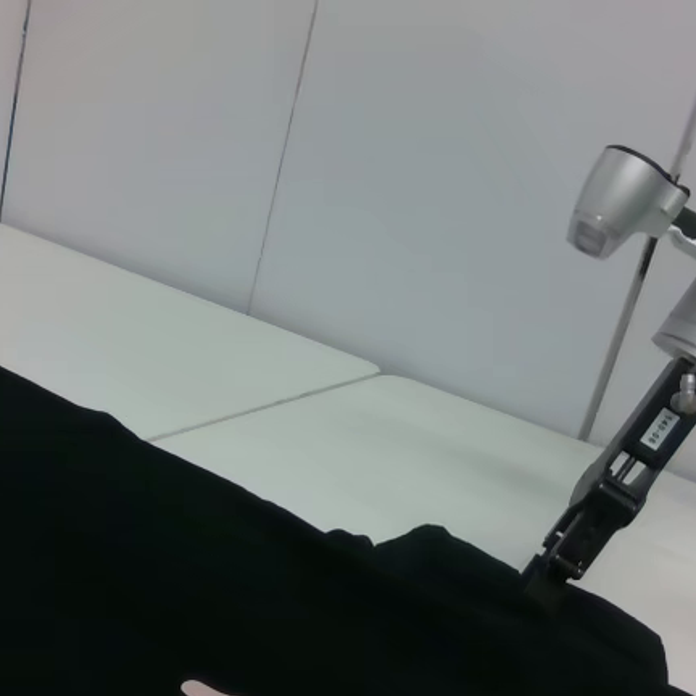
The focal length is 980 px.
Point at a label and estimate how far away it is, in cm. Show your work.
Pixel: (667, 419)
Edge pixels: (648, 445), (672, 411)
Apparent span = √((672 - 648)² + (445 - 411)²) = 42 px
True span ≈ 2.2 cm
Distance from the camera = focal length × true span / apparent span = 980 × 2.2 / 42 = 51.3 cm
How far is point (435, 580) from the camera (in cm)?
55.4
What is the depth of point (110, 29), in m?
1.122
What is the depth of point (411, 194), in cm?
97.5
